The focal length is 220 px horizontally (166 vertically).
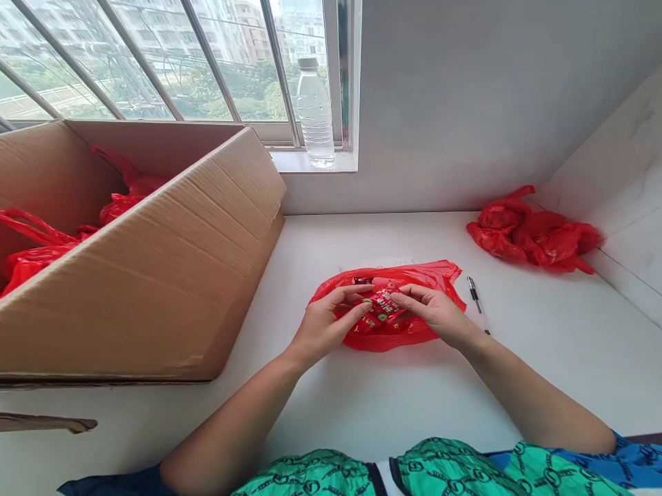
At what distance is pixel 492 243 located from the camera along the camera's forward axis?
1.445 feet

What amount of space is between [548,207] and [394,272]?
0.54 metres

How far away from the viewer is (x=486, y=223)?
0.49 meters

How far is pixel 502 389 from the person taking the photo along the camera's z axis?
23.5 centimetres

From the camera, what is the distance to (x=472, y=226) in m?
0.52

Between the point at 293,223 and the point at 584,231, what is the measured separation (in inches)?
27.40

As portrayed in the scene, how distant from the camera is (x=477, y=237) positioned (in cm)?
47.9

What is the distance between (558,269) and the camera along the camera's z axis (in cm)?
41.1

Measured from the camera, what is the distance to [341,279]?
14.55 inches

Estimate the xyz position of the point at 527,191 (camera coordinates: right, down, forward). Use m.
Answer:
(0.532, -0.203, 0.520)

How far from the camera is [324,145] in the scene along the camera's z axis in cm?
47.6

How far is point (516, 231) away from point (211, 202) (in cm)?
64.7

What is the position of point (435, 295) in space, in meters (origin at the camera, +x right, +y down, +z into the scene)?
(0.149, 0.090, 0.293)

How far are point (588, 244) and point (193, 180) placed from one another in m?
0.76

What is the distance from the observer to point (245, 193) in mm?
342

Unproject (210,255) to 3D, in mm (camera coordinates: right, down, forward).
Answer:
(-134, 11, 268)
